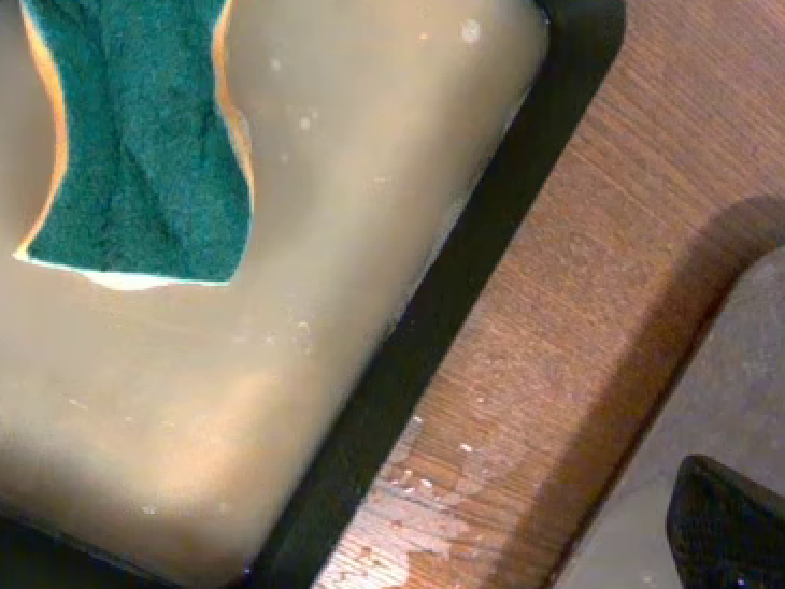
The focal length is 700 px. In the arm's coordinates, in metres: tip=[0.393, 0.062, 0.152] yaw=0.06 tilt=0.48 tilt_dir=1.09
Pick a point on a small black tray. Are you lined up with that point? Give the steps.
Small black tray: pixel (478, 252)
Spot straight below the gripper: (211, 326)
Offset right in the image ≈ 0.090 m
Offset up in the image ≈ 0.028 m
Image right, in the arm's axes = (cos(yaw), sin(yaw)) = (cos(0.06), sin(0.06)) = (0.998, 0.060)
Image up, in the arm's axes = (-sin(yaw), cos(yaw)) = (-0.060, 0.998)
Move = offset right × image right + offset up × image up = 0.090 × (0.998, 0.060) + 0.028 × (-0.060, 0.998) = (0.088, 0.033) m
Goal = tip + move = (0.393, 0.062) + (0.088, 0.033) = (0.481, 0.095) m
Length of the move = √(0.088² + 0.033²) = 0.094 m
Lined up (within 0.02 m)? 0.094 ≥ 0.02, so no
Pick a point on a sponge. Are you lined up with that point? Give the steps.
Sponge: pixel (140, 80)
Spot straight below the gripper: (211, 326)
Offset right in the image ≈ -0.024 m
Offset up in the image ≈ 0.079 m
Image right, in the arm's axes = (cos(yaw), sin(yaw)) = (cos(0.06), sin(0.06)) = (0.998, 0.060)
Image up, in the arm's axes = (-sin(yaw), cos(yaw)) = (-0.060, 0.998)
Move = offset right × image right + offset up × image up = -0.024 × (0.998, 0.060) + 0.079 × (-0.060, 0.998) = (-0.029, 0.077) m
Goal = tip + move = (0.393, 0.062) + (-0.029, 0.077) = (0.364, 0.139) m
Length of the move = √((-0.029)² + 0.077²) = 0.082 m
Lined up (within 0.02 m)? 0.082 ≥ 0.02, so no
